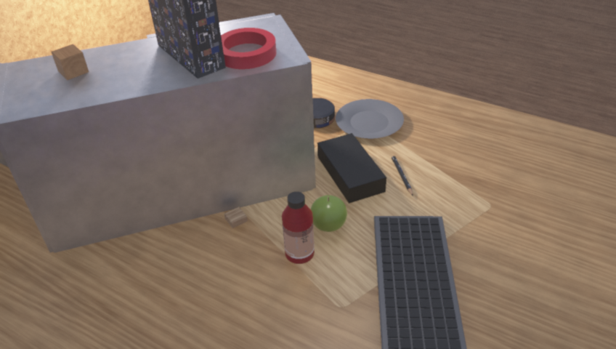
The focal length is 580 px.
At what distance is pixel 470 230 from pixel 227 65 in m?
0.541

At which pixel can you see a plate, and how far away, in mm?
(370, 118), 1375 mm

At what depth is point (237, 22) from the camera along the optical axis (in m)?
1.135

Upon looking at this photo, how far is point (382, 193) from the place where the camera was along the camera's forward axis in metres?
1.183

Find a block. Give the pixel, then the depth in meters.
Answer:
(235, 217), 1.121 meters

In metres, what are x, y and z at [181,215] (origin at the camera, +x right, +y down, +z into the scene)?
(-0.247, 0.080, 1.132)

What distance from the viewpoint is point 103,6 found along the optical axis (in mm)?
1572

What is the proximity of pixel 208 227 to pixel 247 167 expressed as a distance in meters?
0.141

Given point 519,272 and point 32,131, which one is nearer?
point 32,131

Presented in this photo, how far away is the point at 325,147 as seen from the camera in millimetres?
1238

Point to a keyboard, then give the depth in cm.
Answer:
(416,284), 98.8 cm

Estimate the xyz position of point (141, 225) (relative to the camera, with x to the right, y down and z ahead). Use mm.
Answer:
(-320, 97, 1115)

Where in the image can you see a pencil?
(402, 174)

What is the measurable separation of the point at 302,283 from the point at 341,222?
140mm

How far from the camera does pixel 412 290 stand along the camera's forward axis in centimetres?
97.6

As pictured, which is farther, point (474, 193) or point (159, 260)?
point (474, 193)

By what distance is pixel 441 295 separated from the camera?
969 mm

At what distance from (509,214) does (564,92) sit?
1665 mm

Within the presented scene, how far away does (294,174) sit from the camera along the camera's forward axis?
45.59 inches

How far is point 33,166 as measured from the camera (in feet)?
3.166

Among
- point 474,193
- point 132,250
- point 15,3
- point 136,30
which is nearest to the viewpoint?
point 132,250
